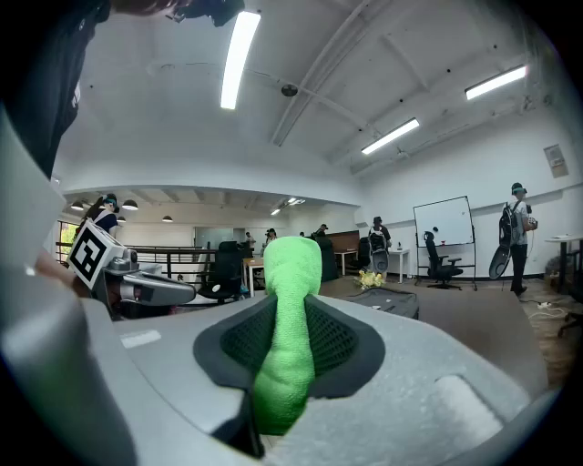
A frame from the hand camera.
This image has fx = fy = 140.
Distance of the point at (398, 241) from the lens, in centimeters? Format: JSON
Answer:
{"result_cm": 301.9}
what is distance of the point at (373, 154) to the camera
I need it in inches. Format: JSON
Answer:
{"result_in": 118.2}
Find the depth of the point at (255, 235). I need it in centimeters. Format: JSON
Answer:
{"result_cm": 494.3}
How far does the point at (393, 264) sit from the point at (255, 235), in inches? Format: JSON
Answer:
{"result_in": 175.1}
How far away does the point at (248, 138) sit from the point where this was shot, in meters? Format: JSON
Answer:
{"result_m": 2.576}
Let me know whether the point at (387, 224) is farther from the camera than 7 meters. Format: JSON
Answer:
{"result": false}
